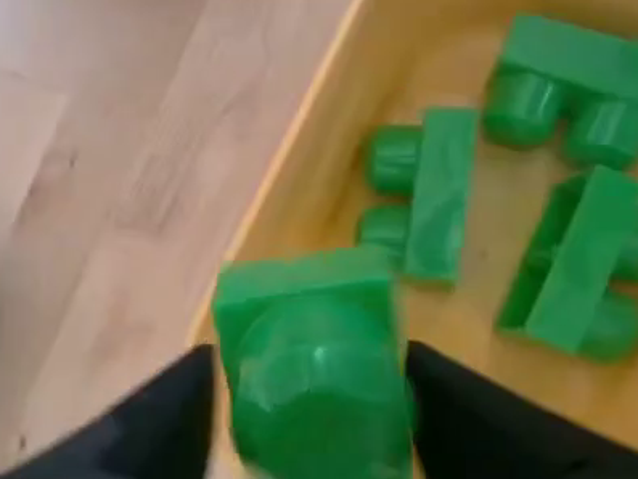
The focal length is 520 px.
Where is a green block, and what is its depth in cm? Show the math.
Location: (302, 311)
Endpoints: (230, 387), (401, 363)
Span in pixels = sqrt((401 - 230)^2 + (387 - 363)^2) = 173 px
Actual span ≈ 2.9 cm
Depth = focal length * actual span / span in pixels = 520 * 2.9 / 173 = 8.7 cm
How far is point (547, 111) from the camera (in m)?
0.189
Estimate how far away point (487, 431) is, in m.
0.071
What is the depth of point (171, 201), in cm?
24.5
